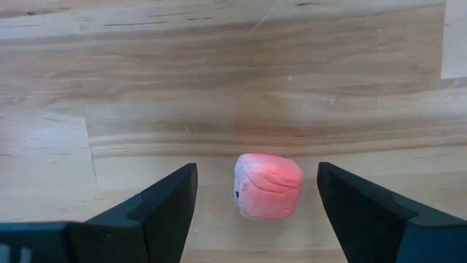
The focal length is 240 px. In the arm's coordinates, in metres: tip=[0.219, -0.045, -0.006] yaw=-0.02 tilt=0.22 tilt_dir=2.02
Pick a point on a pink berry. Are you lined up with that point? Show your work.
Pink berry: at (268, 185)
Where the gripper would land: (259, 172)
Error right in the picture ≈ 0.004 m
Error up in the picture ≈ -0.002 m
Picture right, in the arm's axes = (cos(yaw), sin(yaw)) = (cos(-0.02), sin(-0.02)) = (1.000, -0.020)
Picture up, in the arm's axes = (-sin(yaw), cos(yaw)) = (0.020, 1.000)
Move = error right · picture right + error up · picture up = 0.004 · (1.000, -0.020) + (-0.002) · (0.020, 1.000) = (0.004, -0.002) m
New position = tip + move = (0.219, -0.045) + (0.004, -0.002) = (0.223, -0.047) m
Distance to move = √(0.004² + (-0.002)²) = 0.004 m
Lined up (within 0.02 m)? 0.004 < 0.02, so yes
